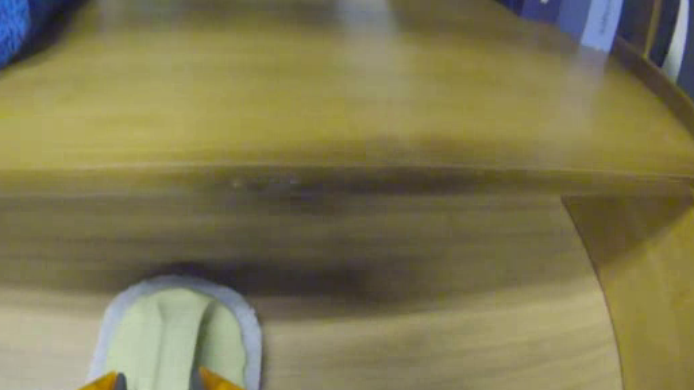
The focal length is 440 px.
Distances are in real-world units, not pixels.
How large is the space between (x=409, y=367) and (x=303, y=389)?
54mm

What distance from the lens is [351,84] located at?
6.18 inches

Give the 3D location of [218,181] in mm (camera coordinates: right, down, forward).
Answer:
(-34, -4, 113)

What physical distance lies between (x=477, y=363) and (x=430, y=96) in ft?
0.49

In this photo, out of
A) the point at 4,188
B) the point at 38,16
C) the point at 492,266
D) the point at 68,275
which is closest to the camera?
the point at 4,188

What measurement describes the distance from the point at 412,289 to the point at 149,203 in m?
0.16

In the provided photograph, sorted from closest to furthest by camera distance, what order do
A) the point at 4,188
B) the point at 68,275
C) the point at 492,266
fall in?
the point at 4,188 < the point at 68,275 < the point at 492,266

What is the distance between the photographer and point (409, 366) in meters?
0.20

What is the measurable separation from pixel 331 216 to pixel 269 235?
4.0 centimetres

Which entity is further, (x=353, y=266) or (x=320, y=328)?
(x=353, y=266)

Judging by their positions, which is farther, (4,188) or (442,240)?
(442,240)

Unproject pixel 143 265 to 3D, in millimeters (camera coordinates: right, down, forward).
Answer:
(-103, 42, 208)

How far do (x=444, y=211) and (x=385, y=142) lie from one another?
16.0 centimetres

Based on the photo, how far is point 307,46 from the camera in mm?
175

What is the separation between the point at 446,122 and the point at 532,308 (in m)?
0.16

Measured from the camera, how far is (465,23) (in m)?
0.24

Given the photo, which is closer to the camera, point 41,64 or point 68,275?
point 41,64

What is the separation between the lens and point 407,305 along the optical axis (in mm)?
226

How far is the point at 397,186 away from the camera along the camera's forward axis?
0.13 metres

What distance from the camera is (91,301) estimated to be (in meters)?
0.19

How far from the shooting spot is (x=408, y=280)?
0.782 ft

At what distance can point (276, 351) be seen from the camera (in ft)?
0.63

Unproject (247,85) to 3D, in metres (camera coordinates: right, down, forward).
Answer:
(-0.032, -0.043, 0.145)
